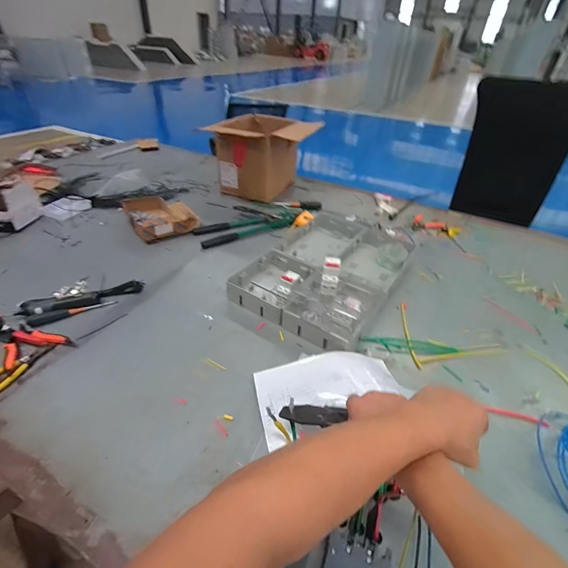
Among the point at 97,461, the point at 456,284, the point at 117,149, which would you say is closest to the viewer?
the point at 97,461

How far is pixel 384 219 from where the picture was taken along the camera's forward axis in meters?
1.248

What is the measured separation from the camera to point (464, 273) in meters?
0.988

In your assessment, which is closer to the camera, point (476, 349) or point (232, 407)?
point (232, 407)

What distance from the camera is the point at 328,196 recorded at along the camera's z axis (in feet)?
4.617

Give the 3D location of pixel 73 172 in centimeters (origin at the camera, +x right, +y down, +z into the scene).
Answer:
(-95.4, -50.7, 145.8)

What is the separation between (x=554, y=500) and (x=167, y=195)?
1411 mm

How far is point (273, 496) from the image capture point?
0.239 meters

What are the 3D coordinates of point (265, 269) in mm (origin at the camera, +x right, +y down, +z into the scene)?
(-53, -42, 937)

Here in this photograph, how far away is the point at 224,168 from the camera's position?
4.213 ft

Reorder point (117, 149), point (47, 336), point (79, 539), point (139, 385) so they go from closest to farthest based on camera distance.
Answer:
point (79, 539) < point (139, 385) < point (47, 336) < point (117, 149)

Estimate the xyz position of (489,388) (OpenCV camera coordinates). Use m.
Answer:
(0.428, 0.218, 0.669)

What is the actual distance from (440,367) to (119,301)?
76.9 centimetres

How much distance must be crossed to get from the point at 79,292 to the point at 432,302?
91.9 cm

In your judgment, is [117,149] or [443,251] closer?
[443,251]

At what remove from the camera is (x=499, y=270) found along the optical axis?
997 millimetres

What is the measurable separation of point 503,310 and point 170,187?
1.269 meters

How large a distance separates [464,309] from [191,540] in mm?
821

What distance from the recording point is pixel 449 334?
0.758m

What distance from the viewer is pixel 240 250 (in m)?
1.033

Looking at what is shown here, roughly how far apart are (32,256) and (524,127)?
198.4 centimetres

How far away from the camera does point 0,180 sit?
114.9 centimetres

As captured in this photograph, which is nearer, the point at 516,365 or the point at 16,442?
the point at 16,442
